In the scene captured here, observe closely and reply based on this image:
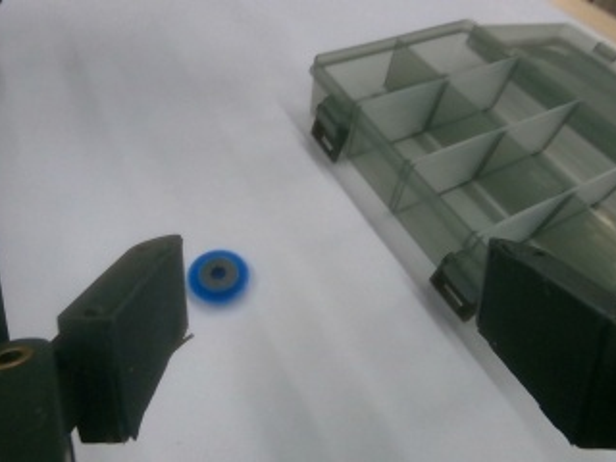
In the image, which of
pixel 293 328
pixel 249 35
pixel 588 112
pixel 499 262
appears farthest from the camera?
pixel 249 35

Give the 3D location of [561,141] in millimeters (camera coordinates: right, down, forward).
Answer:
(163, -58, 274)

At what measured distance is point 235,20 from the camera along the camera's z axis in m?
0.342

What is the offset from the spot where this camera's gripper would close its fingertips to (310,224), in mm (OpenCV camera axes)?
(-4, -10, 118)

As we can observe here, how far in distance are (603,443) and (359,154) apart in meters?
0.191

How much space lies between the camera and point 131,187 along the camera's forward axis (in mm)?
232

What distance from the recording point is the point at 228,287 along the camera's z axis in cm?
19.3

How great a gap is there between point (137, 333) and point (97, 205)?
0.177 meters

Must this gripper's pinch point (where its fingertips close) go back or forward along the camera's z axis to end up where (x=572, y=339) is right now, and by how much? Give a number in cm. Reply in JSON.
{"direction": "back", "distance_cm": 3.9}

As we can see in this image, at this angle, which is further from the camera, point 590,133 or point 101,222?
point 590,133

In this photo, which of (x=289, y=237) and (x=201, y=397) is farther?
(x=289, y=237)

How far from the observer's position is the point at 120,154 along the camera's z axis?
24.5cm

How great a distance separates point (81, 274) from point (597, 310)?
8.00 inches

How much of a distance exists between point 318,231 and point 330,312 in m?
0.047

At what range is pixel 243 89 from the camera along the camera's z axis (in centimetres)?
29.2

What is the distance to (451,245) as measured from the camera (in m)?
0.199

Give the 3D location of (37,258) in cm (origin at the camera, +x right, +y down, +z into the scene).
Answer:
(-13.3, 1.4, 20.0)

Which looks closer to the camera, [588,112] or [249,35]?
[588,112]

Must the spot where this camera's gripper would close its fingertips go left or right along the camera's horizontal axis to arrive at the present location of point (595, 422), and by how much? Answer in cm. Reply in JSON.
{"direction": "right", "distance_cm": 4.3}

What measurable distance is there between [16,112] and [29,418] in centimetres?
27.3

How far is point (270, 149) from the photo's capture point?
260 mm

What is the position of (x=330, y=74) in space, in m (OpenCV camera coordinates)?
(0.013, -0.091, 0.243)

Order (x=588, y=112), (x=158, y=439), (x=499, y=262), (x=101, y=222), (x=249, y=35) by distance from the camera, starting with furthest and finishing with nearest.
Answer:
(x=249, y=35) → (x=588, y=112) → (x=101, y=222) → (x=158, y=439) → (x=499, y=262)

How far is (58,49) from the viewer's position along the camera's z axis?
29.6cm

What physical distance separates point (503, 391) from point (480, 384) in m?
0.011

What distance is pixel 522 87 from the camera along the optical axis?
11.18 inches

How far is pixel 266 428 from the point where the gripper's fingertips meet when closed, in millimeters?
95
